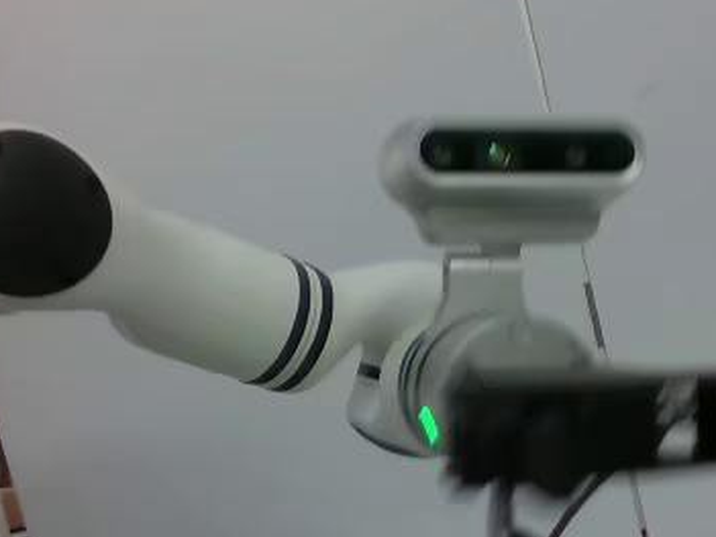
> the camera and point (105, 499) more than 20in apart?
Yes
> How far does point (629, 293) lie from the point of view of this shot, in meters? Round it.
0.77
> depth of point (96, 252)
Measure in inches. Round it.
18
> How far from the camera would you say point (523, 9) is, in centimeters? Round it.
77
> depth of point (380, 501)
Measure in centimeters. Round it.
79
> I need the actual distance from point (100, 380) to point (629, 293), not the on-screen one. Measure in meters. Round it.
0.34
